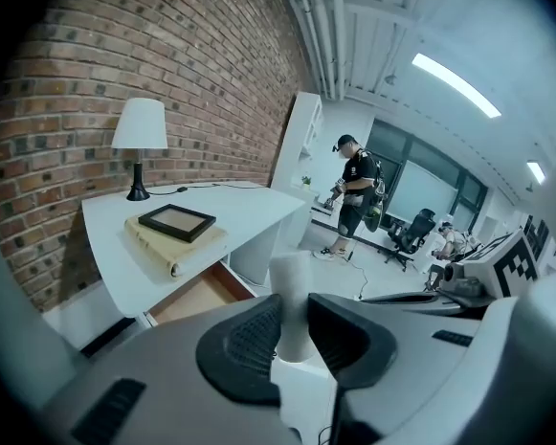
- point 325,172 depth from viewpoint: 2.60m
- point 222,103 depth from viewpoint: 0.74m
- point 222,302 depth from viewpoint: 0.48m
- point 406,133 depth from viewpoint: 2.12m
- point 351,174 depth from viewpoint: 1.43m
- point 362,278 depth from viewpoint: 1.59m
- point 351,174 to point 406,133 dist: 2.43m
